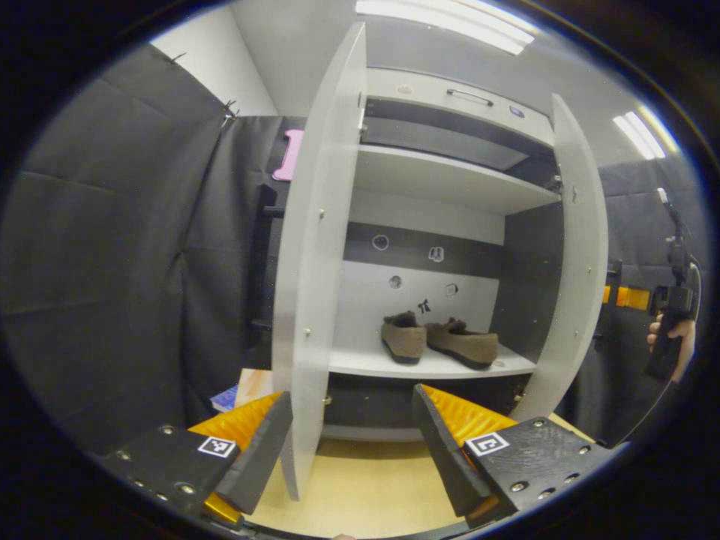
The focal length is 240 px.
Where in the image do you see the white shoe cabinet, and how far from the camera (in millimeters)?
(442, 180), 514 millimeters

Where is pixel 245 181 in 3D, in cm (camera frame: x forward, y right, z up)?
(102.6, -56.6, 51.1)

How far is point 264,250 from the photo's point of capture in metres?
1.02

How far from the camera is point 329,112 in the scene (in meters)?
0.14

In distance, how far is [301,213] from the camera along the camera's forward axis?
136 millimetres

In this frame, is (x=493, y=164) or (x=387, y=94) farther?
(x=493, y=164)

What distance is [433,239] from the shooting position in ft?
2.30

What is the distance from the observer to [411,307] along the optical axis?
2.318ft

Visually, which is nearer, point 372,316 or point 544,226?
point 544,226

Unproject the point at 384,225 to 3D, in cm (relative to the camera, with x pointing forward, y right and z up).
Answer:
(69.5, 7.3, 15.0)

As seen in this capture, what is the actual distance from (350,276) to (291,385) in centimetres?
56.0

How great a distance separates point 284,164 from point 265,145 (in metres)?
0.20

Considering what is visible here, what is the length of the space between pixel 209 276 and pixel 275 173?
66.8 cm

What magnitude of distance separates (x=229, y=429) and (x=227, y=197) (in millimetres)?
1179

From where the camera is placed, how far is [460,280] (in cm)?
70.7

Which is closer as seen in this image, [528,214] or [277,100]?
[528,214]

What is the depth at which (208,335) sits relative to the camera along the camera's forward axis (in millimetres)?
905

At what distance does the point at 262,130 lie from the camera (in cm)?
108.1
